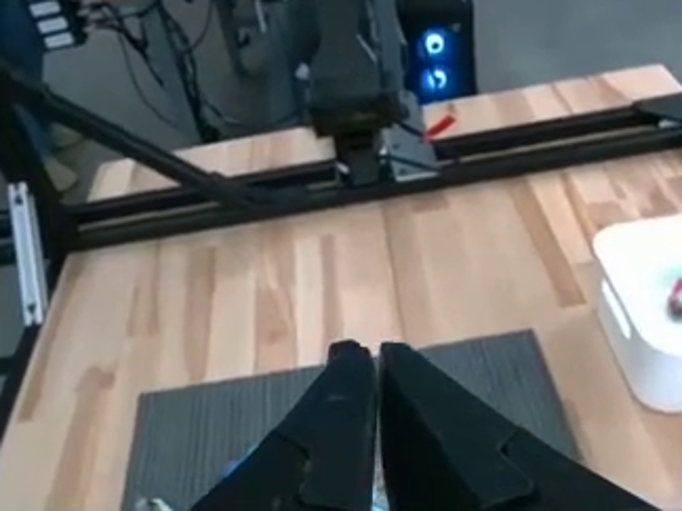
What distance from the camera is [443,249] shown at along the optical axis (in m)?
0.701

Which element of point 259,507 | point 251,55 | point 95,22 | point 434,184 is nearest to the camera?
point 259,507

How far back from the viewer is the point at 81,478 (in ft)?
1.836

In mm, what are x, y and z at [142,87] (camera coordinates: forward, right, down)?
(1870, -548, -463)

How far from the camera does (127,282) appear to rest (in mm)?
742

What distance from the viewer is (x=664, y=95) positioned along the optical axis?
80.3 cm

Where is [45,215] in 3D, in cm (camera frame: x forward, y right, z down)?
(75.9, -33.3, -4.5)

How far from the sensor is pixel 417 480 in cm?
8.1

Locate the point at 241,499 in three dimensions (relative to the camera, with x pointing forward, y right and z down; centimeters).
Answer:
(6.0, -0.9, 2.2)

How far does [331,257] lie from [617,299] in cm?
29.4

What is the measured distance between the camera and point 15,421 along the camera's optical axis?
2.030 feet

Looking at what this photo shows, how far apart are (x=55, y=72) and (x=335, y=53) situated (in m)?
2.273

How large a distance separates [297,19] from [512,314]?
97.62 inches

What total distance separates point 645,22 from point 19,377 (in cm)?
284.8

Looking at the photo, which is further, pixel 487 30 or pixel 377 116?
pixel 487 30

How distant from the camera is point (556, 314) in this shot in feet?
2.009

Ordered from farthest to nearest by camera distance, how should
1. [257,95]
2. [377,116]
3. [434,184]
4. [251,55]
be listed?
[251,55], [257,95], [434,184], [377,116]

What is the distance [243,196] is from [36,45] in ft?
4.215

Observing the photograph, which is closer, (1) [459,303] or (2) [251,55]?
(1) [459,303]

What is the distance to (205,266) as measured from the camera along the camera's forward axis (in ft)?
2.435

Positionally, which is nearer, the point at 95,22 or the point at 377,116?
the point at 377,116

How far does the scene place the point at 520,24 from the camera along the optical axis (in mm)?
2968

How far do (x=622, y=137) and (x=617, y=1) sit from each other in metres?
2.559
